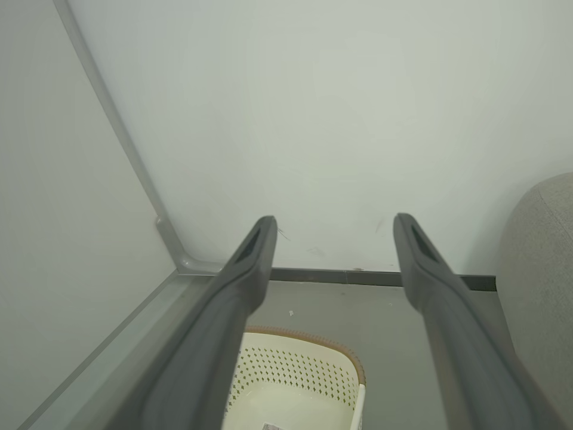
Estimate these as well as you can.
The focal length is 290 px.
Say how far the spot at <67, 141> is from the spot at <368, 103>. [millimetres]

596 millimetres

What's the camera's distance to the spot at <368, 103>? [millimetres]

492 millimetres

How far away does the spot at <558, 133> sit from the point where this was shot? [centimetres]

40.3 centimetres

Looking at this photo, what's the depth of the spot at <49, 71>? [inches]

23.0 inches

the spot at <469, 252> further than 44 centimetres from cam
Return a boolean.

True

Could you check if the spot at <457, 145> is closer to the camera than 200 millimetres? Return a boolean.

False

